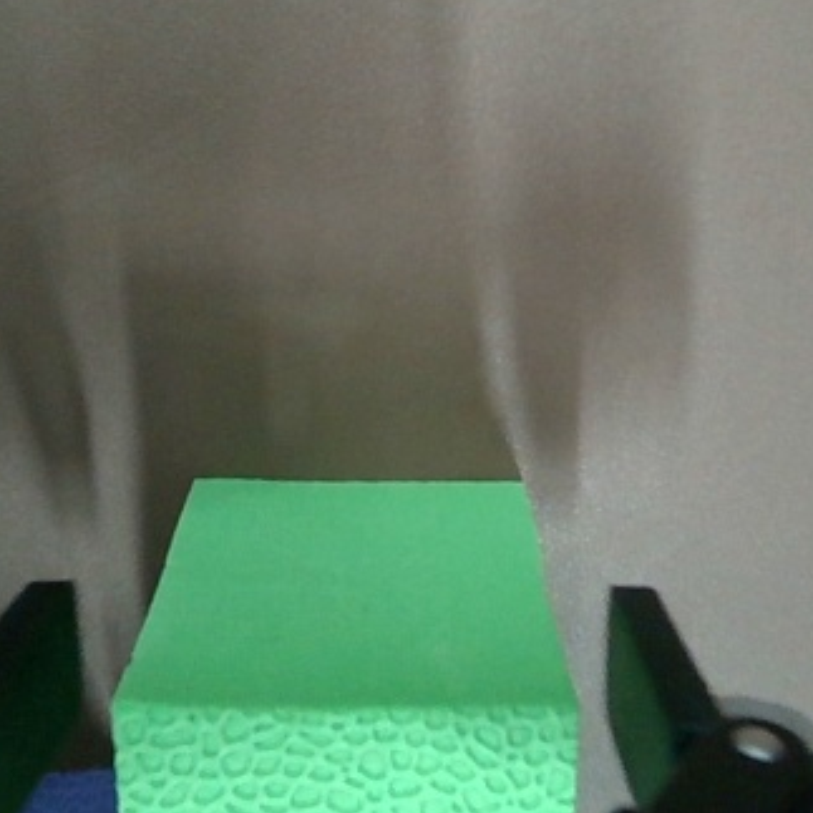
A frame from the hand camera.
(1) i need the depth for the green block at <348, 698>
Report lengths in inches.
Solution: 4.7 inches.
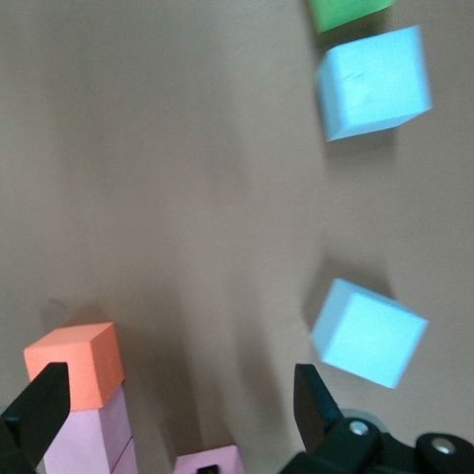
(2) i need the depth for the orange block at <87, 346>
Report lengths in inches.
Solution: 12.8 inches.
